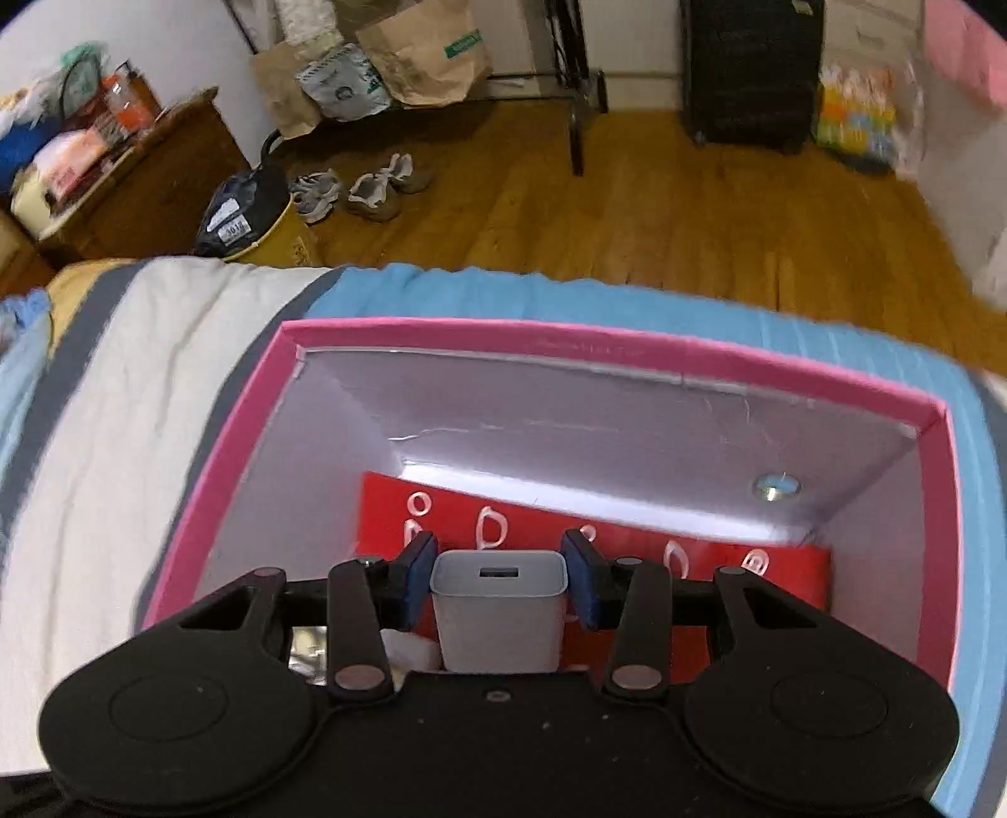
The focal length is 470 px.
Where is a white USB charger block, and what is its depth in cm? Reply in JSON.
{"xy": [498, 608], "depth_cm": 12.1}
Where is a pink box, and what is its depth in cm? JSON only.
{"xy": [605, 356], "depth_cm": 11.2}
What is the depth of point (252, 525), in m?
0.15
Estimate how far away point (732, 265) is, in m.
0.80
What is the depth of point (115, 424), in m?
0.30
